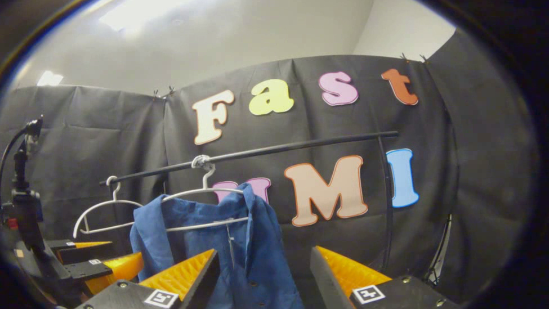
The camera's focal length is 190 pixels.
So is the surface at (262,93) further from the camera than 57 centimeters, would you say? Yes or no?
Yes
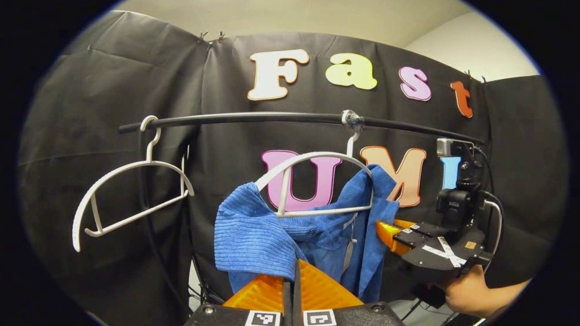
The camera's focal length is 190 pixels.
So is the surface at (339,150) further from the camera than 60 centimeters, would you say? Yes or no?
Yes
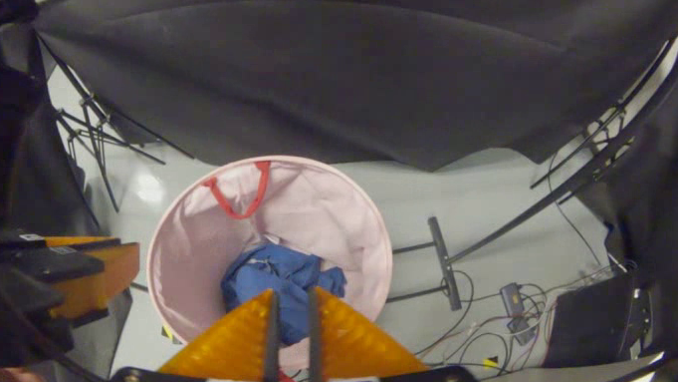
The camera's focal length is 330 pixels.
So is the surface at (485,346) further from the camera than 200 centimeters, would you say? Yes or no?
No
